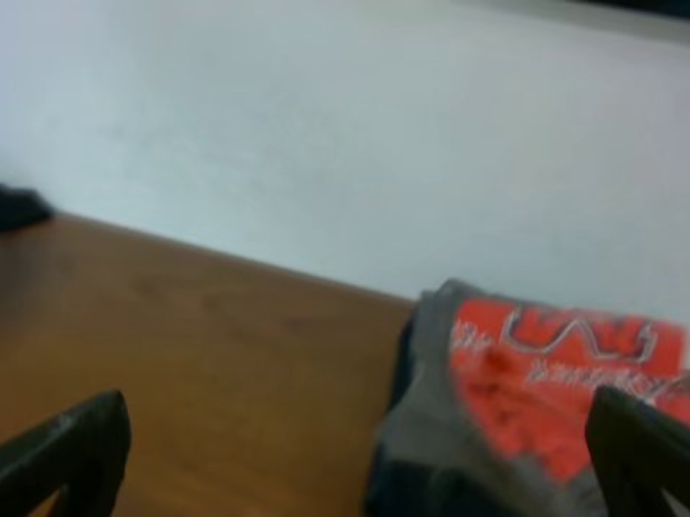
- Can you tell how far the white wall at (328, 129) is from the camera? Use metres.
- About 0.545 metres.
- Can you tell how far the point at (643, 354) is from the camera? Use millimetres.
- 418 millimetres, roughly.
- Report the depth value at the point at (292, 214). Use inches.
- Around 24.1 inches.
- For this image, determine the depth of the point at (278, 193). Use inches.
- I'd estimate 23.7 inches.
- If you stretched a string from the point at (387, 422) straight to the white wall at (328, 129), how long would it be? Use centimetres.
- Best guess: 33.6 centimetres.
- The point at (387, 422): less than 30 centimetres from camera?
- no
